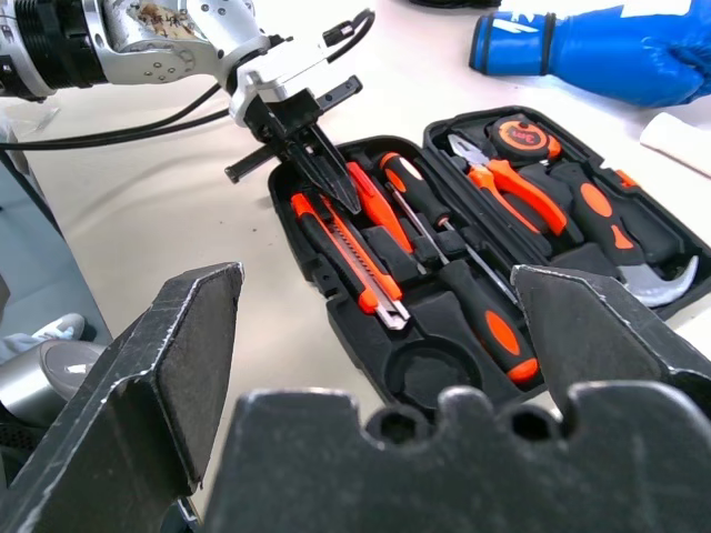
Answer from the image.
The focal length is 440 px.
> How far into the scene is pixel (314, 348), counting from the camera? (Unit: inches) Answer in a sentence.
The depth is 10.8 inches.
> For the log: distance between pixel (487, 330) and pixel (433, 391)? (Unit: inches) Answer in a sentence.
I get 2.1 inches.
> What is the direct line distance between pixel (516, 181) and pixel (601, 376)? (Unit: inches) Tell me briefly.
Straight line: 12.1 inches.
> Compute the norm of the vector from pixel (314, 348) to pixel (353, 354). (Unit: inches) Tell me briefly.
roughly 1.2 inches
> ok so pixel (433, 391) and pixel (516, 181), which one is further away from the camera in this shot
Tell me briefly.
Looks like pixel (516, 181).
> From where this photo was taken, how far away is pixel (487, 330)? (Unit: inches) Tell me briefly.
About 10.6 inches.
> Estimate the distance between the camera and pixel (353, 354). (Unit: inches) Tell me briefly.
Estimated at 10.1 inches.
